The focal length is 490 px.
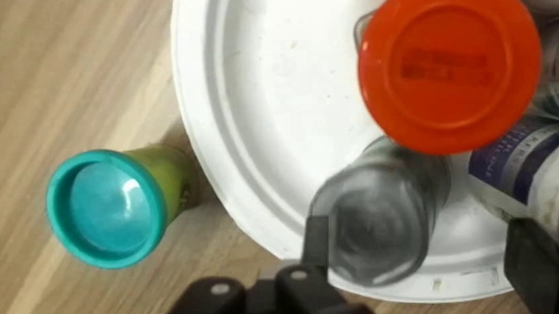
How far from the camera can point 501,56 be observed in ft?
0.360

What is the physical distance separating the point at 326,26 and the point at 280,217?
90mm

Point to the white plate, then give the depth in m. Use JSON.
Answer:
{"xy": [265, 46], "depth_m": 0.229}

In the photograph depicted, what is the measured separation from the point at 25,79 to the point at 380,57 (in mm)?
216

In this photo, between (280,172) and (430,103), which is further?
(280,172)

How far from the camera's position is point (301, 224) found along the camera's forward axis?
230mm

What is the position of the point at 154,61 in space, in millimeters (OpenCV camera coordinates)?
(-60, -46, 248)

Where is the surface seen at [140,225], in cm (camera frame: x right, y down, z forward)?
(-5.8, 2.9, 21.2)

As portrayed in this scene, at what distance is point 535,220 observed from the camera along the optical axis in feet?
0.481

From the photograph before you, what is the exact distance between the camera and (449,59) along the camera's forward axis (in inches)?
4.44

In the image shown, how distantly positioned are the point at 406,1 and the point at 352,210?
0.069m

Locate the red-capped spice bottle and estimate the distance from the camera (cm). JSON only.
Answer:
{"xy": [452, 63], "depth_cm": 11.3}

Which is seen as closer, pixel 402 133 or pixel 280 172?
pixel 402 133

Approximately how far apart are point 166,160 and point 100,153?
0.034 m

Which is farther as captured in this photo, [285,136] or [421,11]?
[285,136]

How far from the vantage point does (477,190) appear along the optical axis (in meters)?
0.196

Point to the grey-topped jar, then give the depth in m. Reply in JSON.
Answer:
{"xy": [379, 227], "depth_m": 0.155}

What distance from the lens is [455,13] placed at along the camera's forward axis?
0.111 metres

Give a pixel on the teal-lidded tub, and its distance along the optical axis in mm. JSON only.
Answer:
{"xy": [106, 208], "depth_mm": 214}

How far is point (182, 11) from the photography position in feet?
0.707

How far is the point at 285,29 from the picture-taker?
0.742 feet
